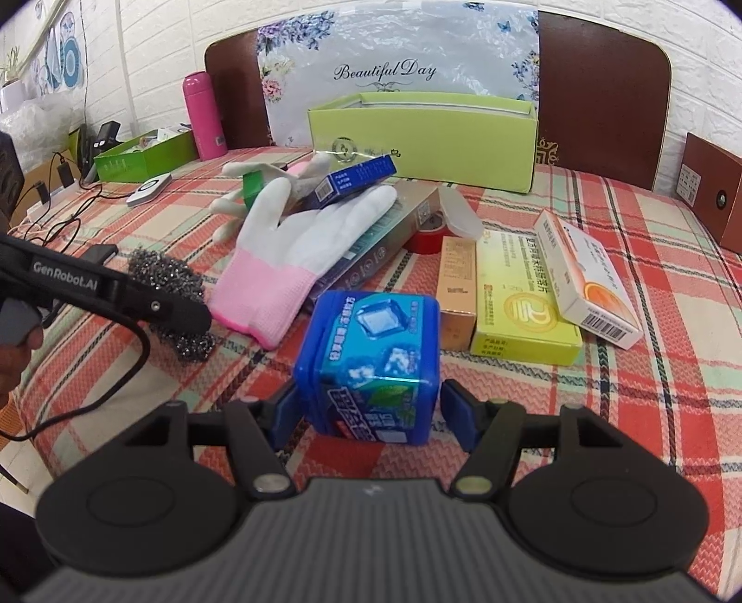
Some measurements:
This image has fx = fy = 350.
(1) To slip past the brown headboard at <604, 95> without contact, should the gripper travel along the left or right part of the frame?
Solution: left
(2) Where should a highlight box go to cover the brown headboard at <604, 95>, right or left?
Solution: right
